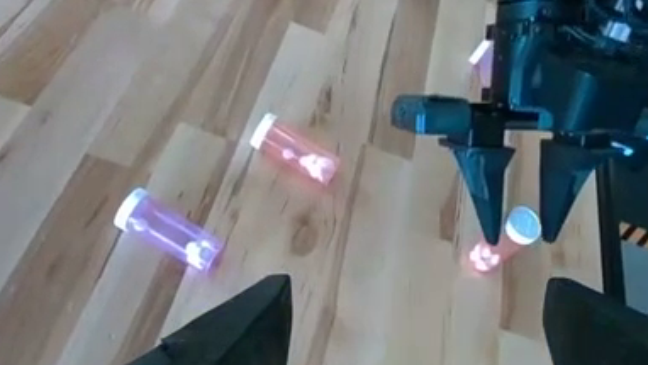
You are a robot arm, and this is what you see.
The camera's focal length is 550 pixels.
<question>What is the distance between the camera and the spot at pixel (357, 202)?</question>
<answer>The camera is 16.3 inches from the spot at pixel (357, 202).</answer>
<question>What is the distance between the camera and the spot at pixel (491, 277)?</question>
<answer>The camera is 16.1 inches from the spot at pixel (491, 277).</answer>
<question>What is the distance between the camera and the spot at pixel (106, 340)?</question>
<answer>The camera is 12.6 inches from the spot at pixel (106, 340).</answer>
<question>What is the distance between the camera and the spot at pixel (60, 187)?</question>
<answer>The camera is 14.2 inches from the spot at pixel (60, 187).</answer>
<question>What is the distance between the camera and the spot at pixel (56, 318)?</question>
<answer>The camera is 12.6 inches from the spot at pixel (56, 318).</answer>
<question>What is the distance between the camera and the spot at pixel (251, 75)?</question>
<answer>The camera is 17.8 inches from the spot at pixel (251, 75).</answer>
